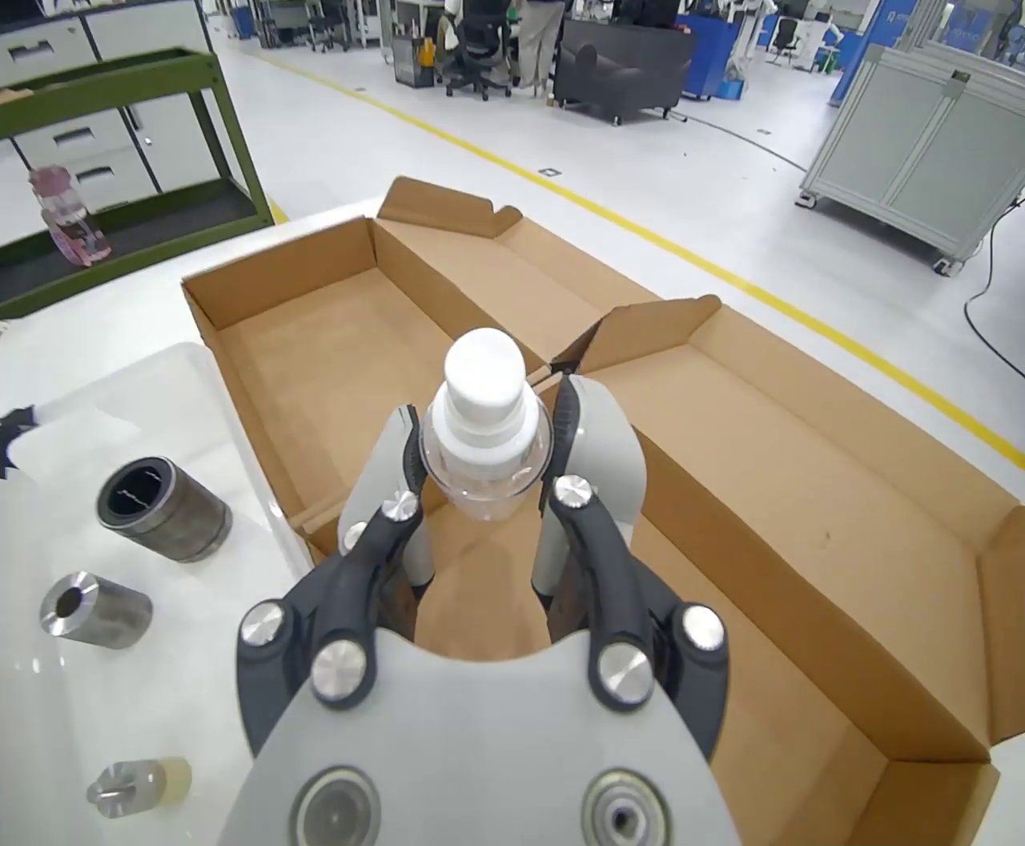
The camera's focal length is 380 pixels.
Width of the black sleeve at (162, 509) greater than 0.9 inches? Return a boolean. true
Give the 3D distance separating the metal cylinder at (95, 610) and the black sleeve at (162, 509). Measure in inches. ~2.7 inches
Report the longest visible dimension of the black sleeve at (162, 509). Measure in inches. ~3.2 inches
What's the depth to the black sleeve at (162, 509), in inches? ~8.9 inches
